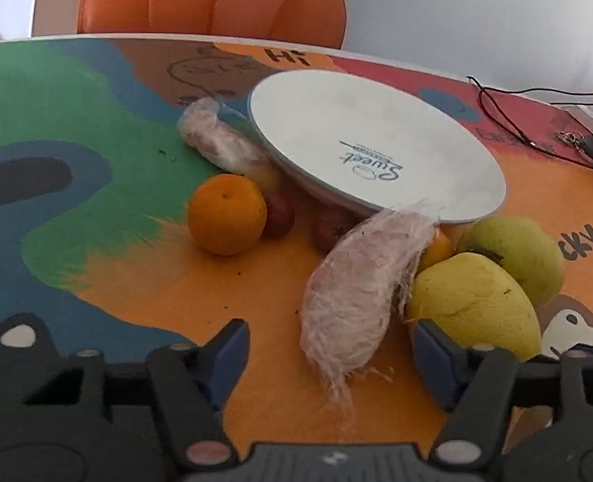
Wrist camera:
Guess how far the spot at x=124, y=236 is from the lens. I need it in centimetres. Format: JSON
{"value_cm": 22.2}
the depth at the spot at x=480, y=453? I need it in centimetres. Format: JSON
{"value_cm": 5.8}
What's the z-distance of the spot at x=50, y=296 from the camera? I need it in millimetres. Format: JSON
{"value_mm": 182}
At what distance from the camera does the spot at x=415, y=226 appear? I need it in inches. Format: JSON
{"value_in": 8.4}
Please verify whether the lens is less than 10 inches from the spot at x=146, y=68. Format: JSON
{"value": false}
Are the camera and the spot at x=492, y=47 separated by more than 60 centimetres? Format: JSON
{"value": true}
